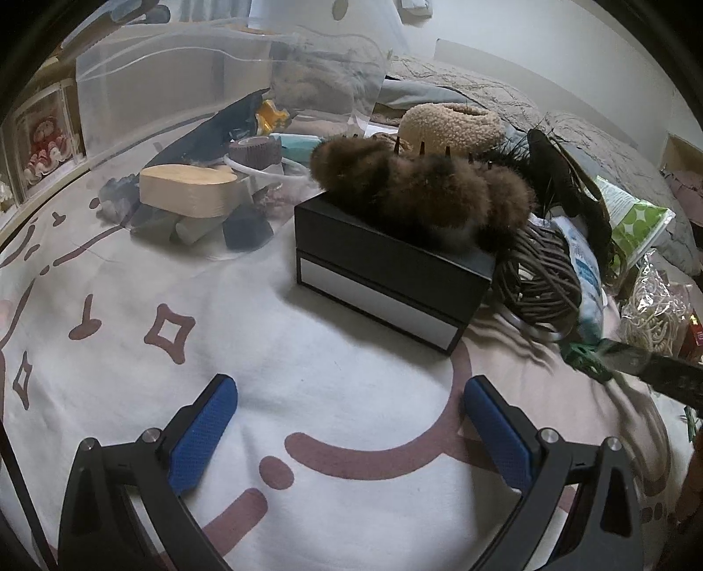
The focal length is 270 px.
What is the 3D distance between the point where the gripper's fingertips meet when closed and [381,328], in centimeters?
2.7

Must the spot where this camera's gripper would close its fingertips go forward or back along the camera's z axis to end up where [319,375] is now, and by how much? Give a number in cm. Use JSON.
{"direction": "back", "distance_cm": 2.3}

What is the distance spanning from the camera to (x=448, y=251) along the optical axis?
10.2 cm

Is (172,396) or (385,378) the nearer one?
(172,396)

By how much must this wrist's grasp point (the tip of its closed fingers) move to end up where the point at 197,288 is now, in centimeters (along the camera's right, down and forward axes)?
(-8.3, -4.2, 0.1)

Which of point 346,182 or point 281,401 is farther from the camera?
point 346,182

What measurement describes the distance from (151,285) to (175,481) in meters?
0.12

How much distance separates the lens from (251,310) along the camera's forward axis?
0.422 ft

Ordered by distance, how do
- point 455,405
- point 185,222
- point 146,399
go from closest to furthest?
point 146,399 < point 455,405 < point 185,222

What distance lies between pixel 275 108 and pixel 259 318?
0.33 metres

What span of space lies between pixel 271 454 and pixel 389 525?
48mm

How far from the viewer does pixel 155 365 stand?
9.1cm

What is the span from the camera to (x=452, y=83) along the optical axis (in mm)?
559

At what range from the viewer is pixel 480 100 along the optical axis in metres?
0.55

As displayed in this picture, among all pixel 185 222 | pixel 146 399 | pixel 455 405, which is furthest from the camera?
pixel 185 222

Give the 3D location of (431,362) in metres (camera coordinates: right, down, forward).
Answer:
(0.038, 0.029, 0.119)

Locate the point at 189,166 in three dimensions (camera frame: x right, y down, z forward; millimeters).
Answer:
(-123, -104, 163)

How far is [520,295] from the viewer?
0.441 feet

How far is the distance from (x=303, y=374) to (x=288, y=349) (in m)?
0.01

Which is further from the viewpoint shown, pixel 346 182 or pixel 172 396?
pixel 346 182

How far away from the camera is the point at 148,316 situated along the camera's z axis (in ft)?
0.35

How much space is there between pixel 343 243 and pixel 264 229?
9.4cm

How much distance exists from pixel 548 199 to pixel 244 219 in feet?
0.86

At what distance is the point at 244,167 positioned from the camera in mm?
179

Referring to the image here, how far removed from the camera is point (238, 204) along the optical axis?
0.18 m

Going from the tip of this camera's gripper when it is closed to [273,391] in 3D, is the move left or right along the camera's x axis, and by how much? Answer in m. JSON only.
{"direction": "left", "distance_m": 0.029}

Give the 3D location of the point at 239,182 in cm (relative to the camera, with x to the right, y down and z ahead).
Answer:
(-8.2, -8.9, 17.6)
